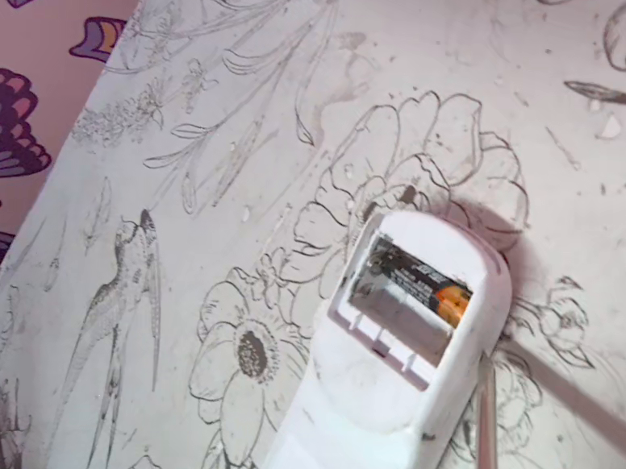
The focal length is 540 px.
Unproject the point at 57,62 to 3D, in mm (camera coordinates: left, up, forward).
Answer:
(195, 129, 548)

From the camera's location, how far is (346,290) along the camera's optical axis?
7.05 inches

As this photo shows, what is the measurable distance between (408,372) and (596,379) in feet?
0.170

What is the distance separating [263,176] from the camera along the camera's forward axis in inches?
10.83

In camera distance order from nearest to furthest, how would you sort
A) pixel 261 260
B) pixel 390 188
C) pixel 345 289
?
pixel 345 289
pixel 390 188
pixel 261 260

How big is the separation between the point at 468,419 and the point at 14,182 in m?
0.523

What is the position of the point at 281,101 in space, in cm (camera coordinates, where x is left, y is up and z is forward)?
(1.1, 5.8, 28.3)

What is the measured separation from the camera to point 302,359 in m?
0.214

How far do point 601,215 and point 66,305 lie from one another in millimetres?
350

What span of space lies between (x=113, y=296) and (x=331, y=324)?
209 mm

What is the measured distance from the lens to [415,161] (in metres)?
0.200

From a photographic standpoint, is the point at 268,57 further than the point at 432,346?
Yes

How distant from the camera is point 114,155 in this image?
420 millimetres

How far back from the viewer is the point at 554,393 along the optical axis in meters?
0.131

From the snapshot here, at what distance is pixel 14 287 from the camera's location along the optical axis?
48.5 centimetres

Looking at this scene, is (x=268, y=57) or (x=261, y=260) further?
(x=268, y=57)

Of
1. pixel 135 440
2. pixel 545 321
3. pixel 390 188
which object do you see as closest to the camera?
pixel 545 321

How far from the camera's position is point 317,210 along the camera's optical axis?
236 millimetres

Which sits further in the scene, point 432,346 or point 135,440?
point 135,440

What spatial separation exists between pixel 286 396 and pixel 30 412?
240 millimetres

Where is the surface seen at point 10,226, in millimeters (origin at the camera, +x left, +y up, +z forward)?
(253, 3, 594)

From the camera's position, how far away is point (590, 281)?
0.133 m

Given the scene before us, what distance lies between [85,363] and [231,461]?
154mm
